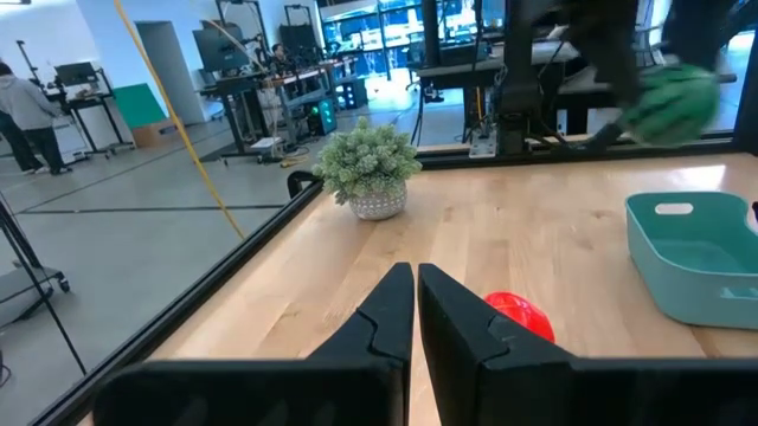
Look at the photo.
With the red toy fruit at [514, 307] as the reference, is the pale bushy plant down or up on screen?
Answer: up
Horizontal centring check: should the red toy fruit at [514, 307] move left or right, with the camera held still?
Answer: left
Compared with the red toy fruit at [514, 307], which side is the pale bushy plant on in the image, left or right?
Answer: left
